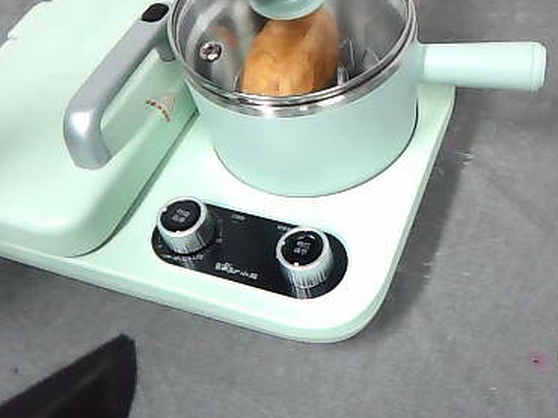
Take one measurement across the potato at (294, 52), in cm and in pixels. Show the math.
Actual size ≈ 6.3 cm
Opposite edges: (245, 59), (338, 47)
Size in the image = √((338 - 245)² + (59 - 47)²) = 94 px
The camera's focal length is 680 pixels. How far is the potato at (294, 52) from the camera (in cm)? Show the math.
Distance = focal length × actual size / size in the image = 680 × 6.3 / 94 = 45.6 cm
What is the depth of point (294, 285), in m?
0.41
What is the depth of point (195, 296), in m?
0.42
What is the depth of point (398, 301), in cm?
46.7
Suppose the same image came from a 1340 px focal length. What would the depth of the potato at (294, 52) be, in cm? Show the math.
Distance = focal length × actual size / size in the image = 1340 × 6.3 / 94 = 89.8 cm
